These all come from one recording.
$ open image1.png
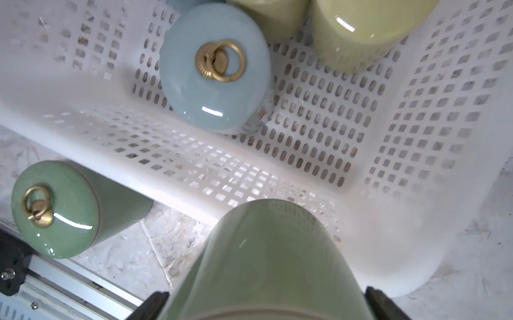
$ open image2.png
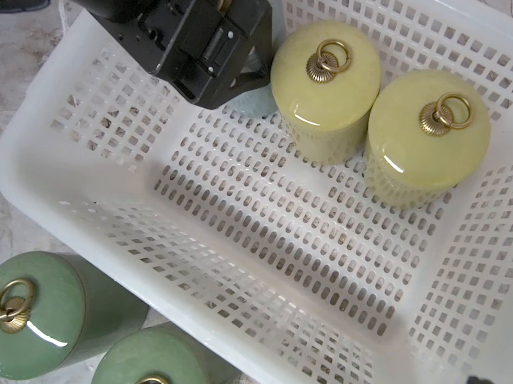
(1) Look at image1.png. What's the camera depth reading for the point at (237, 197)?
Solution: It's 17.0 centimetres away.
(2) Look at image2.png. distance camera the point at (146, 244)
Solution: 24.3 centimetres, roughly.
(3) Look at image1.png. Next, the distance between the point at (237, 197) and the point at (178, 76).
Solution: That's roughly 8.8 centimetres.
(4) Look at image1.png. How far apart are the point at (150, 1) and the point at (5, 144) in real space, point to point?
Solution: approx 25.3 centimetres
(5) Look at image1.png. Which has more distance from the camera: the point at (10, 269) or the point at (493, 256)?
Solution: The point at (10, 269) is farther.
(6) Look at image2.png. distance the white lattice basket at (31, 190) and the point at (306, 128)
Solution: Looks like 18.4 centimetres.
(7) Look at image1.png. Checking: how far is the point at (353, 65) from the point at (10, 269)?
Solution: roughly 46.9 centimetres
